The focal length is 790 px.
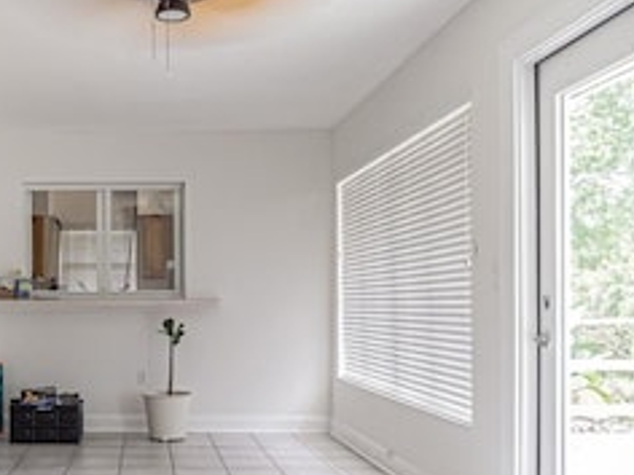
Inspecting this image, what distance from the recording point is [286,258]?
22.7ft

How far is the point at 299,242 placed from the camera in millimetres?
6946

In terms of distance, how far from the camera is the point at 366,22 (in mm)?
4371

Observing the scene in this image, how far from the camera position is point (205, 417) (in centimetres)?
667

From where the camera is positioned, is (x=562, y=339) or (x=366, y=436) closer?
(x=562, y=339)

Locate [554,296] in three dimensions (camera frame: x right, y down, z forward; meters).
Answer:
(0.91, 0.25, 3.46)

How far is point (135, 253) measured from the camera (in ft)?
22.1

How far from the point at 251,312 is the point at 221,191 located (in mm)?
1068

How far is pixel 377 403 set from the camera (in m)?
5.65

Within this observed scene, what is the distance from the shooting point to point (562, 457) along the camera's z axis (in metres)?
3.40

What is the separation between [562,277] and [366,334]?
2756mm

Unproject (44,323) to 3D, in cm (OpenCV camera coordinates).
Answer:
(-233, 73, 644)

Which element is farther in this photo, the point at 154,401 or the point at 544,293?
the point at 154,401

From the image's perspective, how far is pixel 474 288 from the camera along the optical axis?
4153 mm

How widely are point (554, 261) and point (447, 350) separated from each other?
1200 millimetres

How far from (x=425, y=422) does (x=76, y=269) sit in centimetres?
334

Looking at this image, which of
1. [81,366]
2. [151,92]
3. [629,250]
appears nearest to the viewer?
[629,250]

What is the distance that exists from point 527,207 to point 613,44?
774 mm

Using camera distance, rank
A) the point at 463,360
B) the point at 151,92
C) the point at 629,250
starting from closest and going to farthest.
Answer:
the point at 629,250
the point at 463,360
the point at 151,92

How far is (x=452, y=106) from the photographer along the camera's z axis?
4.42 meters

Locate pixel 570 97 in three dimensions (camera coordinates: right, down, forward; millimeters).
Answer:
(937, -531, 3434)

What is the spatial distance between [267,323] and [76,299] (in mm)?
1642

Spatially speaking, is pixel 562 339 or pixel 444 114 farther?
pixel 444 114
